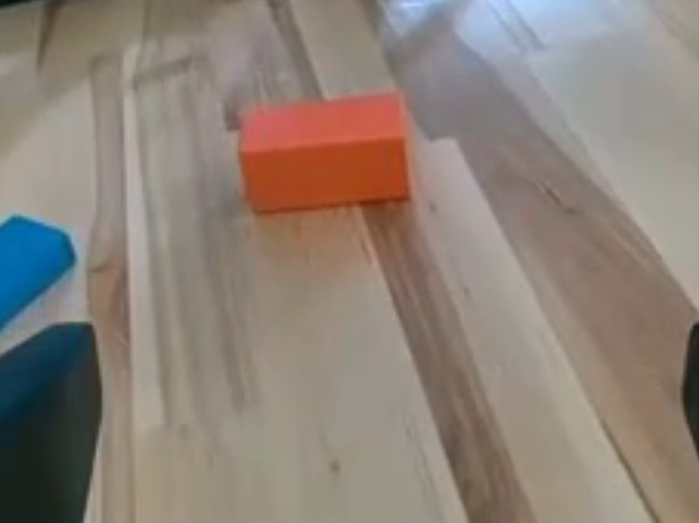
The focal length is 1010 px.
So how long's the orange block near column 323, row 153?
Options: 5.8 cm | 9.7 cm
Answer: 5.8 cm
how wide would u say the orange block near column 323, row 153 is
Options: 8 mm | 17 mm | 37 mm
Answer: 37 mm
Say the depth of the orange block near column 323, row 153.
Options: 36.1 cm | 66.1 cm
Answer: 36.1 cm
